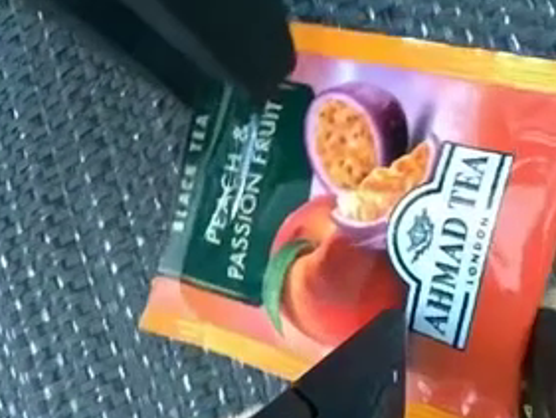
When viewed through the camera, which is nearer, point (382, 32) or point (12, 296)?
point (382, 32)

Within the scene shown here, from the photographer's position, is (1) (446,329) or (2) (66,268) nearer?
(1) (446,329)

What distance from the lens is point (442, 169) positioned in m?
0.103

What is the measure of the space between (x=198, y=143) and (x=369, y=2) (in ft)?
0.138

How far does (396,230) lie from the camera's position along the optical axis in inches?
4.15

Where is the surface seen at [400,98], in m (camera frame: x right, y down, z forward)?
(0.021, -0.019, 0.108)

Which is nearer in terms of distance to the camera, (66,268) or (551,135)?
(551,135)

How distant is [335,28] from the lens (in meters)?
0.117

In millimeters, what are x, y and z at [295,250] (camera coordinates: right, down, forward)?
(4, 7, 115)

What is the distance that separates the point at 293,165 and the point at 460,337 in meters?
0.042

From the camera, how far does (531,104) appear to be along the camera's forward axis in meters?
0.097

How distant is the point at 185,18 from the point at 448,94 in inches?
1.71

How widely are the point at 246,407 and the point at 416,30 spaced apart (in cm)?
7.5

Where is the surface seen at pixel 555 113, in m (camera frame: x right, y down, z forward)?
(0.043, -0.015, 0.095)

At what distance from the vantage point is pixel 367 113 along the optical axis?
110mm

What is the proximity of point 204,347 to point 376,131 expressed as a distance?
5.3 centimetres

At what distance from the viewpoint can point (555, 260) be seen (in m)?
0.094

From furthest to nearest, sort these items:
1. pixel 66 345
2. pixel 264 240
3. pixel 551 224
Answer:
pixel 66 345
pixel 264 240
pixel 551 224

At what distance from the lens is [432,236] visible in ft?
0.336

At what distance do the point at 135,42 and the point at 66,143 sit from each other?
0.035m

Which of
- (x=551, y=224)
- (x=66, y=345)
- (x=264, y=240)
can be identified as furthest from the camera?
(x=66, y=345)

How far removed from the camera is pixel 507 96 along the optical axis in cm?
9.9

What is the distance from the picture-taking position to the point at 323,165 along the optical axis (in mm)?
113
